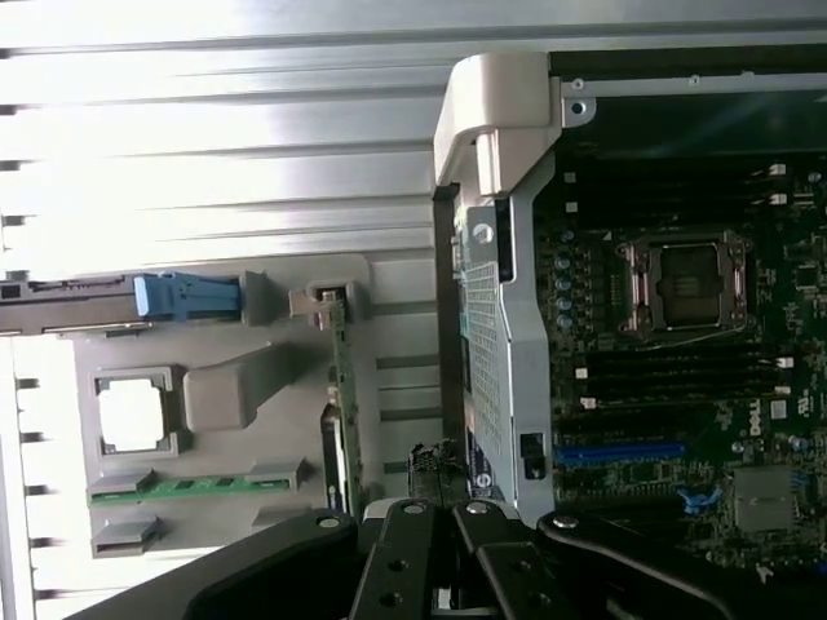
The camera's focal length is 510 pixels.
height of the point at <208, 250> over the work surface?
0.0 cm

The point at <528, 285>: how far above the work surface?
15.2 cm

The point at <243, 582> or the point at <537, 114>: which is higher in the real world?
the point at <243, 582>

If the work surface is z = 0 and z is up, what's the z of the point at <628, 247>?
1.8 cm

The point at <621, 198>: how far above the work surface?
1.9 cm

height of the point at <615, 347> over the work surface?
1.6 cm

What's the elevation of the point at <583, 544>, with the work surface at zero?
28.5 cm

